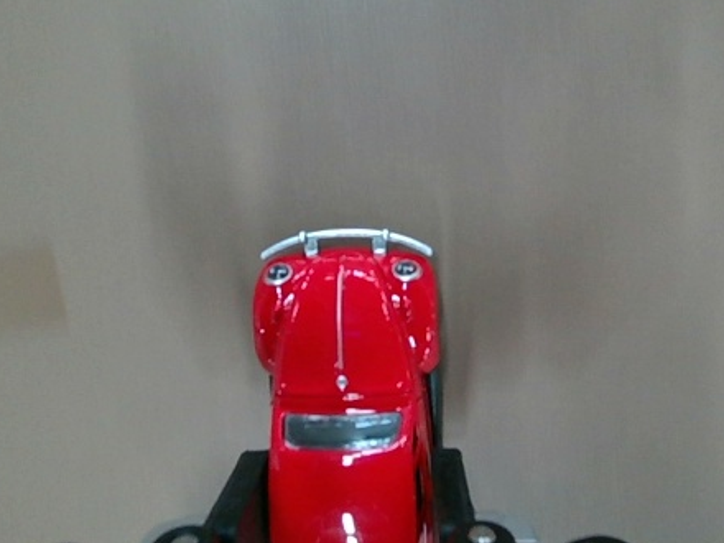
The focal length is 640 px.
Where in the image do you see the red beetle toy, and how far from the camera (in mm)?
(341, 417), 135 mm

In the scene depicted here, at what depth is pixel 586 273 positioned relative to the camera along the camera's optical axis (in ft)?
0.534

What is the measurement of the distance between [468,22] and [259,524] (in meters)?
0.129

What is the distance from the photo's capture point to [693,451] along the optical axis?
6.63 inches

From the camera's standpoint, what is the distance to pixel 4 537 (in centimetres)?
18.4

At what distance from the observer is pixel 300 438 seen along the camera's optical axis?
13.5 centimetres

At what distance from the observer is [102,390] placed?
0.176m

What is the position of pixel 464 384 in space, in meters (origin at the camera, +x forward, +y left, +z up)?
(0.170, -0.027, -0.030)

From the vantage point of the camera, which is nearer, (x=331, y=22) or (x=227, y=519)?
(x=227, y=519)

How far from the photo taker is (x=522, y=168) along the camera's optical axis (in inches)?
6.27

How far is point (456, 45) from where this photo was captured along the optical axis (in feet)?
0.509

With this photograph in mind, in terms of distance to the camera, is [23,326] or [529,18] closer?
[529,18]

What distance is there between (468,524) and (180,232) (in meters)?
0.100

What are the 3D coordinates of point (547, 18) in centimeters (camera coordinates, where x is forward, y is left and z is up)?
(15.3, -4.6, 6.2)

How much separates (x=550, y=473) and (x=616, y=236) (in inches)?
2.60

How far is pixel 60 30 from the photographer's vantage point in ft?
0.527

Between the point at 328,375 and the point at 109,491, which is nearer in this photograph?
the point at 328,375
